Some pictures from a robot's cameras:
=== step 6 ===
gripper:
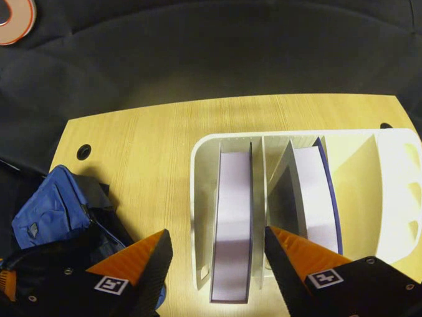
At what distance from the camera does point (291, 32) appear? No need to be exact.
From where the picture was taken, point (291, 32) is about 10 inches away.

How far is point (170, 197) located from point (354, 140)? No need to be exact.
The Euclidean distance from point (170, 197) to point (354, 140) measures 14 inches.

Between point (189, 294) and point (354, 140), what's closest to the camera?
Of point (189, 294) and point (354, 140), the lower depth value goes to point (354, 140).

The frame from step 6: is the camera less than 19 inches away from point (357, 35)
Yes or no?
yes

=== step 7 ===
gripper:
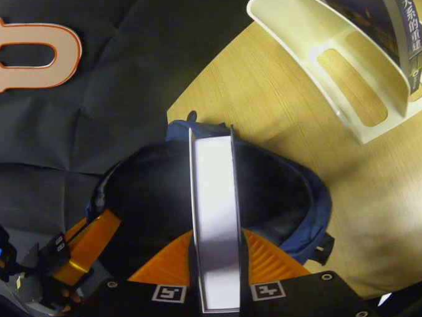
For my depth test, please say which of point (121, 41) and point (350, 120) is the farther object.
Looking at point (121, 41) and point (350, 120), the one further back is point (121, 41).

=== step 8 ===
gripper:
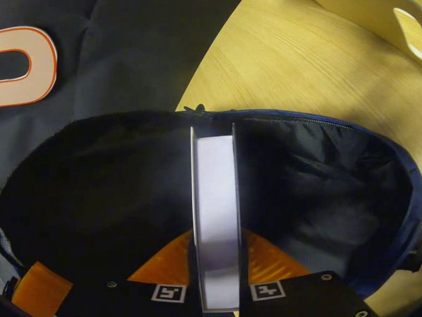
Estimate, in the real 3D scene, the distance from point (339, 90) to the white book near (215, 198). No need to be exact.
A straight line from point (339, 90) to the white book near (215, 198) would be 9 inches long.

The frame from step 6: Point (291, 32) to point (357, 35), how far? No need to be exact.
Point (291, 32) and point (357, 35) sit about 5 inches from each other.

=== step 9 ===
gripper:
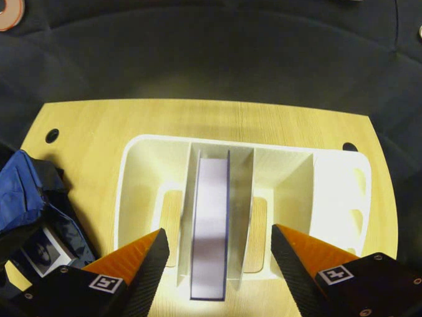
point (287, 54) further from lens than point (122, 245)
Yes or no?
yes

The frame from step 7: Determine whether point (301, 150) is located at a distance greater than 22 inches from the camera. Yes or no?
no

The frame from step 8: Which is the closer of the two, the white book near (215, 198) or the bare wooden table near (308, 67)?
Between the white book near (215, 198) and the bare wooden table near (308, 67), the one more in the foreground is the white book.

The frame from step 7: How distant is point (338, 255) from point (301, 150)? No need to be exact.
A straight line from point (301, 150) to point (338, 255) would be 10 inches long.

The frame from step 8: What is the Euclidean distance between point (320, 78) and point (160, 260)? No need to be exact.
Straight-line distance, point (320, 78) to point (160, 260): 12 inches.

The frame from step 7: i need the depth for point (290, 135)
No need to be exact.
Point (290, 135) is at a depth of 15 inches.

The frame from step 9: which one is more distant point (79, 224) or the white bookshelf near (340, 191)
When point (79, 224) and the white bookshelf near (340, 191) are compared by camera distance, the farther is point (79, 224).

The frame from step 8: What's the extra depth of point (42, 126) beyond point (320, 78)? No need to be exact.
Point (42, 126) is farther from the camera than point (320, 78) by 8 inches.

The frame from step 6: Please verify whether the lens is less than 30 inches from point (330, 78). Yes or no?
yes

